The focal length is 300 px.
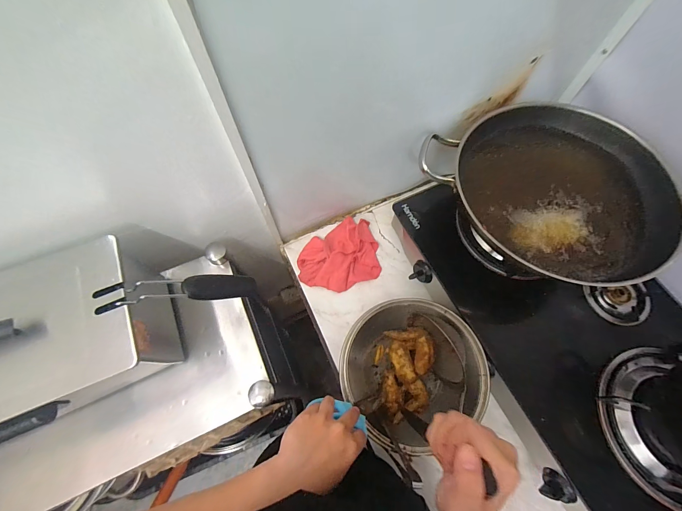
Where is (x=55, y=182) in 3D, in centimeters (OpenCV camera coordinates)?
(-34.3, -8.7, 36.0)

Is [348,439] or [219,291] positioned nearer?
[348,439]

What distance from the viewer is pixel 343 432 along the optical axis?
0.330 m

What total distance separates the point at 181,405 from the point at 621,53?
0.950 meters

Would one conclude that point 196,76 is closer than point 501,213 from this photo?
Yes

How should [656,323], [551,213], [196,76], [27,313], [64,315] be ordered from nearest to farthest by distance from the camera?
[196,76], [27,313], [64,315], [551,213], [656,323]

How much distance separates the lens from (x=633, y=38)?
20.19 inches

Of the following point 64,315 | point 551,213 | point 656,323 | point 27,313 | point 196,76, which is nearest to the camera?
point 196,76

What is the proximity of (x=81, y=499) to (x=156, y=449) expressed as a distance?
0.231 metres

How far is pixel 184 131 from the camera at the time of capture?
367 millimetres

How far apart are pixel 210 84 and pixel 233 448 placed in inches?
37.03

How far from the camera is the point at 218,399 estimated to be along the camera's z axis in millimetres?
461

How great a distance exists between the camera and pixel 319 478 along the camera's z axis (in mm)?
297

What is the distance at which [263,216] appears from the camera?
0.561 m

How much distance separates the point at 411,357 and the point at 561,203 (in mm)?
365

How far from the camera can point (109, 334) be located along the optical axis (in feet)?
1.486

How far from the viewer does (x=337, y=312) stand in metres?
0.623

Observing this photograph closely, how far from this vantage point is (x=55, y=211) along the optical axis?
39.3cm

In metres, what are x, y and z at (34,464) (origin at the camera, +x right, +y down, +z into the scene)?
(-0.450, 0.306, 0.439)

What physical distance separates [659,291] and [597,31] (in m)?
0.483

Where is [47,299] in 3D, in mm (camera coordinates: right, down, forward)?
(-355, 53, 363)

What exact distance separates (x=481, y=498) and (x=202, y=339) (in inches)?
17.27

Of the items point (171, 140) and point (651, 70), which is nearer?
point (171, 140)
